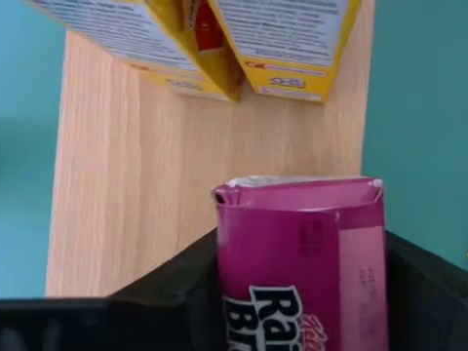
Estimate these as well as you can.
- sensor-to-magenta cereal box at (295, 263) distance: 6.8 cm
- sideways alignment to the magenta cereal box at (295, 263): 0.4 cm left
